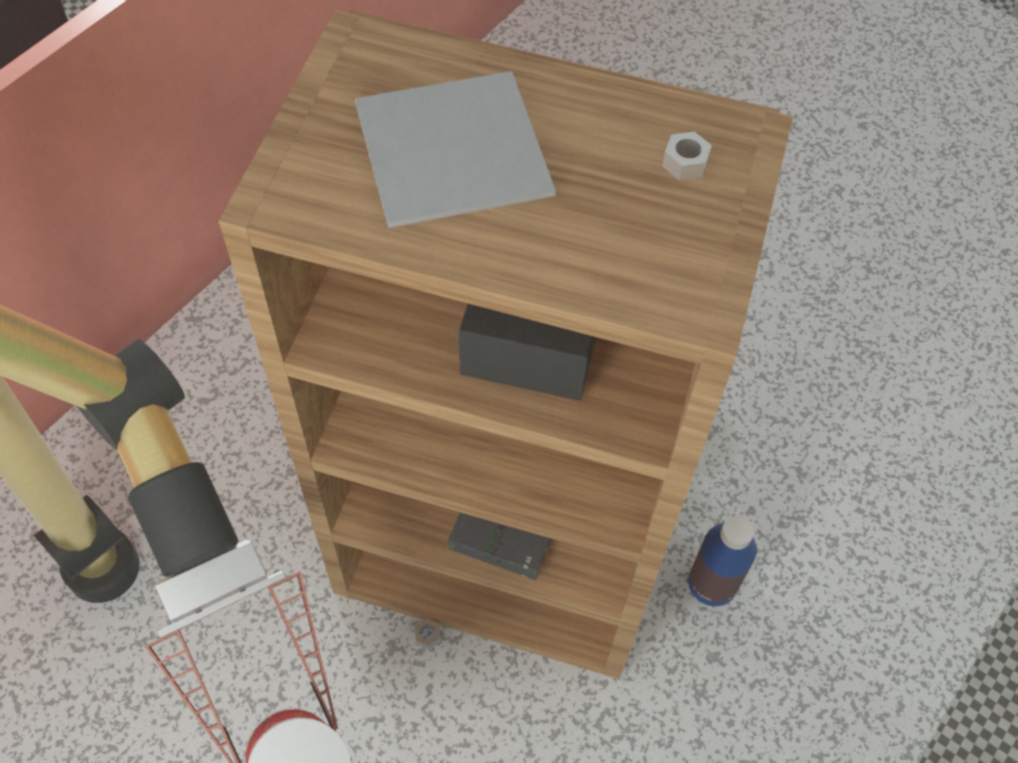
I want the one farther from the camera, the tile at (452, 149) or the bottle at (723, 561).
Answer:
bottle
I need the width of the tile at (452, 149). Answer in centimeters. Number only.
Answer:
10.4
